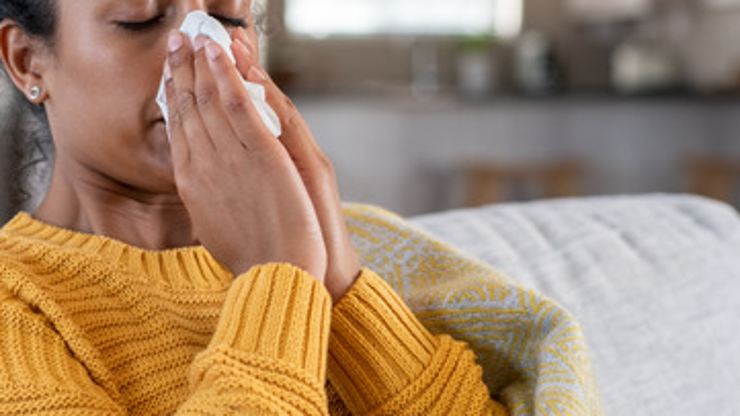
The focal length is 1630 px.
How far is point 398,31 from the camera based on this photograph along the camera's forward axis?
9.43 meters

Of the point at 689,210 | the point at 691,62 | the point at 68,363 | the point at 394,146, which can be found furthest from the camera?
the point at 691,62

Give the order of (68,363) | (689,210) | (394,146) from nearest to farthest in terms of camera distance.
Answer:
(68,363) → (689,210) → (394,146)

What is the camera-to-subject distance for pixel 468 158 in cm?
660

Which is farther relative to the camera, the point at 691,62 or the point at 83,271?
the point at 691,62

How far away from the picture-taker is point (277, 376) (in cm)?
106

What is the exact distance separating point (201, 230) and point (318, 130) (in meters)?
5.29

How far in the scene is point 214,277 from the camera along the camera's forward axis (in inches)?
50.8

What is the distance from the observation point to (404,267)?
143cm

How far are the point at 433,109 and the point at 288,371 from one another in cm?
551

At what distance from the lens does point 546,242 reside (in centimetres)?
169

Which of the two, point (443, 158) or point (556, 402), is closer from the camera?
point (556, 402)

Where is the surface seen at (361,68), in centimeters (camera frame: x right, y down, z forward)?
(-5, -80, 932)

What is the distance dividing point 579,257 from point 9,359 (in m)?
0.76

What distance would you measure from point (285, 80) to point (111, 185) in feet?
18.1

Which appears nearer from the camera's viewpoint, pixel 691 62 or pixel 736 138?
pixel 736 138

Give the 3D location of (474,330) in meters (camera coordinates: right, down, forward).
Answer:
(0.08, 0.10, 1.30)

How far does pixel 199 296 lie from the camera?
4.10 feet

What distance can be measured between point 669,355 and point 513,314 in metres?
0.40

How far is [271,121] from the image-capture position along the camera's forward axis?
117 cm

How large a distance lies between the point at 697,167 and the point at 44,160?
17.2 ft

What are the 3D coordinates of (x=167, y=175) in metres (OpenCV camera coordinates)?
(-0.16, -0.03, 1.27)

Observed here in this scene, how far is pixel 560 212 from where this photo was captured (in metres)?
1.79
